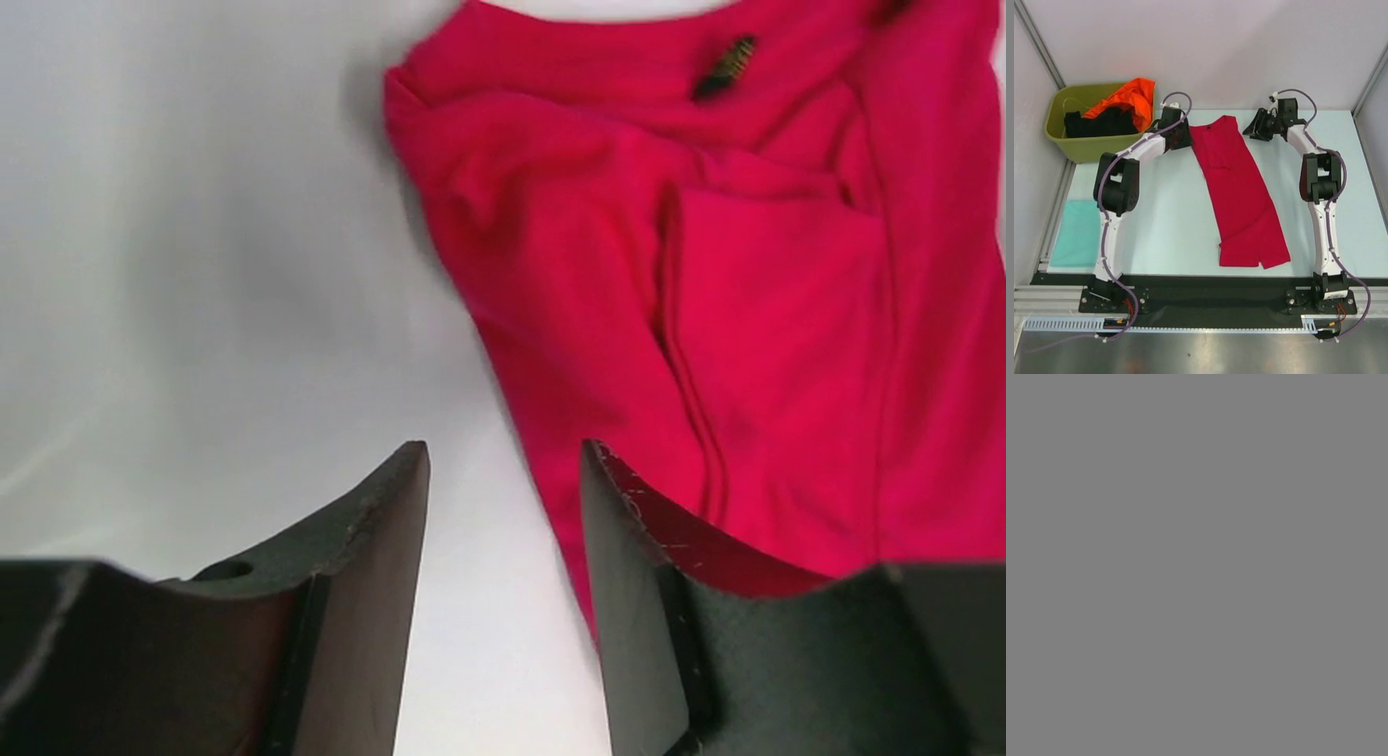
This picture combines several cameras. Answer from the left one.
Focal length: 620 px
Q: For this image, determine the depth of the shirt at <739, 316>. [mm]
A: 191 mm.
Q: Find the depth of the point at <418, 615>. [mm]
A: 176 mm.
Q: Give me the depth of the point at <770, 573>. [mm]
A: 70 mm.
Q: is the camera less than 190 mm away from the point at <53, 524>
Return a boolean.
A: True
Q: Ranking the point at <94, 429> and the point at <603, 258> by distance from the camera, which comes out farther?
A: The point at <603, 258>.
Q: Depth reading at the point at <663, 99>? [mm]
A: 183 mm.
